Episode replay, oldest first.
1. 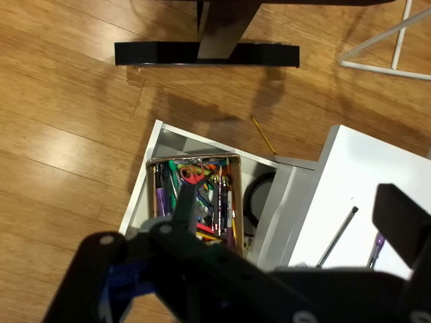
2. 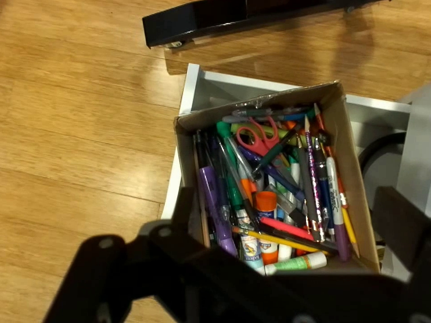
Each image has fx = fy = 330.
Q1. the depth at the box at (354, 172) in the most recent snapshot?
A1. About 14.8 inches

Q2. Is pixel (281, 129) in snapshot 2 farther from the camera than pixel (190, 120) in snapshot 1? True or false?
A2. False

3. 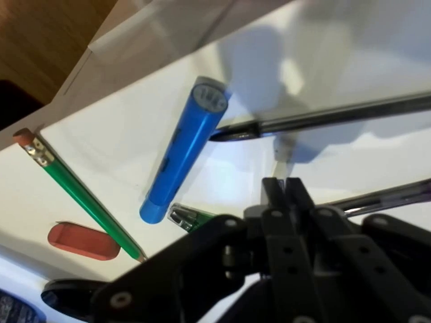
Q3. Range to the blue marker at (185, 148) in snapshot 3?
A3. About 6.6 inches

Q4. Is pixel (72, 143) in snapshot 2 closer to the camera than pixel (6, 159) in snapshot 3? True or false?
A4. False

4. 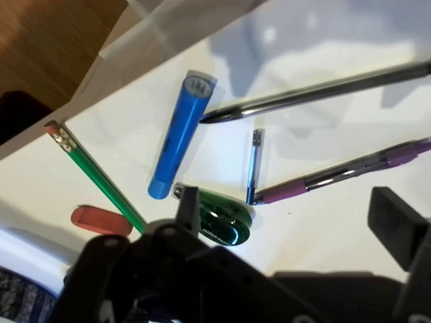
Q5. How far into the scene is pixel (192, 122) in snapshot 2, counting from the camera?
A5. About 16.4 inches

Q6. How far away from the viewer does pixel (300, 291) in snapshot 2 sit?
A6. About 3.5 inches

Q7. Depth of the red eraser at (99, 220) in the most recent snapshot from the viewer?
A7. About 12.7 inches

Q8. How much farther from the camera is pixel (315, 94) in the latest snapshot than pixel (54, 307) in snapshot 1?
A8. 4.0 inches

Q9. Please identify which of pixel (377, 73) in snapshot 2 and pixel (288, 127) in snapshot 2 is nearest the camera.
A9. Pixel (288, 127) in snapshot 2

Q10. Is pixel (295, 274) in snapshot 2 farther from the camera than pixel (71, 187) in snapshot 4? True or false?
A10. False

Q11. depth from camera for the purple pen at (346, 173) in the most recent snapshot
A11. About 9.1 inches

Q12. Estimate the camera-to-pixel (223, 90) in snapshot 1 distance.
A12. About 49.0 inches

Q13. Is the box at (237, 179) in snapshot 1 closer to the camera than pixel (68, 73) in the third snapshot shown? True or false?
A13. True

